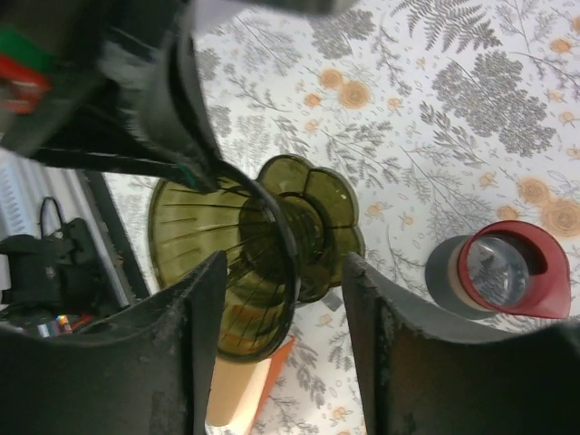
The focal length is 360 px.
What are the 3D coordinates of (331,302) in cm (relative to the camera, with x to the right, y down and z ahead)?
(5.0, 9.7, 41.2)

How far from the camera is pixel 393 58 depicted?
1.522ft

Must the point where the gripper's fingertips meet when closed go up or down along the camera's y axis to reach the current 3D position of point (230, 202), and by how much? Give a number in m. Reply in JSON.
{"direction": "up", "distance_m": 0.027}

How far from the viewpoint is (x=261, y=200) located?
0.149 metres

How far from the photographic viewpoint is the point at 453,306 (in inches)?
14.69

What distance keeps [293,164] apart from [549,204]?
1.091 feet

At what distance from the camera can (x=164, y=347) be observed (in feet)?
0.247

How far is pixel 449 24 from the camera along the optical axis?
0.459 meters

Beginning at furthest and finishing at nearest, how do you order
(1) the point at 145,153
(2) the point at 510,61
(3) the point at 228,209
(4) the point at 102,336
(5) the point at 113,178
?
(5) the point at 113,178
(2) the point at 510,61
(3) the point at 228,209
(1) the point at 145,153
(4) the point at 102,336

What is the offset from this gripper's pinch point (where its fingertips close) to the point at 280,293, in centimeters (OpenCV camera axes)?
(-0.3, 2.7, 6.2)

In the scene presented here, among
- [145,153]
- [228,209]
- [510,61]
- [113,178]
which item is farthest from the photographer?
[113,178]

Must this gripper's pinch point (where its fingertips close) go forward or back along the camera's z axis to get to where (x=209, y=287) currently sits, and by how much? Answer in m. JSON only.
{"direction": "back", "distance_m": 0.031}

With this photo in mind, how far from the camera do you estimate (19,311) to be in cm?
34.4

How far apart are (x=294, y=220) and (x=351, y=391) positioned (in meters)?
0.285

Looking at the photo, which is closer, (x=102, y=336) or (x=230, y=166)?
(x=102, y=336)

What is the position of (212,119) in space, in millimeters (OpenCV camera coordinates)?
(-107, -140, 497)

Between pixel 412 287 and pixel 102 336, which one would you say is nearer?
pixel 102 336

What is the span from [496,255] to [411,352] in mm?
377

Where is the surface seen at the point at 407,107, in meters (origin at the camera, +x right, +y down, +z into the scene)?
(0.150, -0.140, 0.446)

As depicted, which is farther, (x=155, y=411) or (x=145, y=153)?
(x=145, y=153)

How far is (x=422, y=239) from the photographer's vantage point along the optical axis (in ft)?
1.336

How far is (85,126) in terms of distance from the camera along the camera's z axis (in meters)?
0.123

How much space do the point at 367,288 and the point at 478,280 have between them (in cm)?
33.9

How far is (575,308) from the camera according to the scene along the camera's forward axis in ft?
1.192

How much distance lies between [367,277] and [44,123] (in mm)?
102

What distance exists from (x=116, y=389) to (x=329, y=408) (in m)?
0.386

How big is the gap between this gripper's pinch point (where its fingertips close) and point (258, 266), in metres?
0.077
